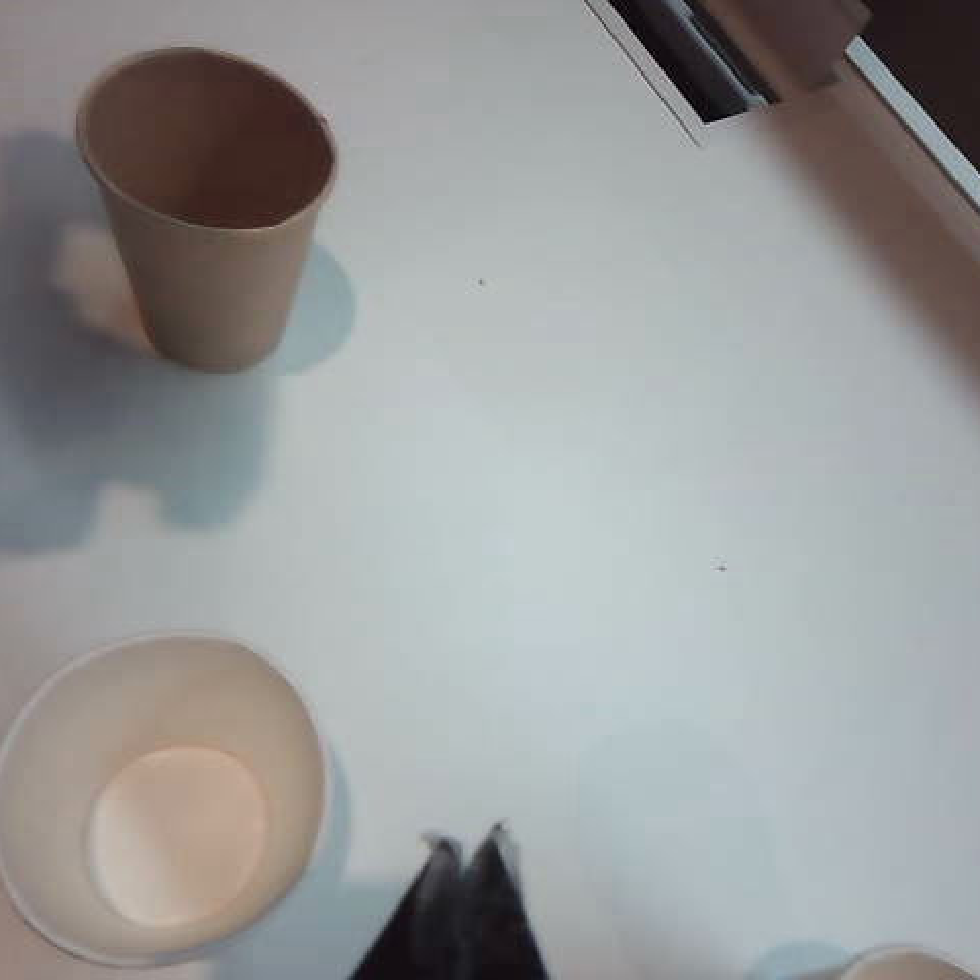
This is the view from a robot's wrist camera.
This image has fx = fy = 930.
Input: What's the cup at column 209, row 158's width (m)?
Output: Around 0.073 meters across.
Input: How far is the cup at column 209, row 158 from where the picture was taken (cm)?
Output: Somewhere near 32.6 centimeters.
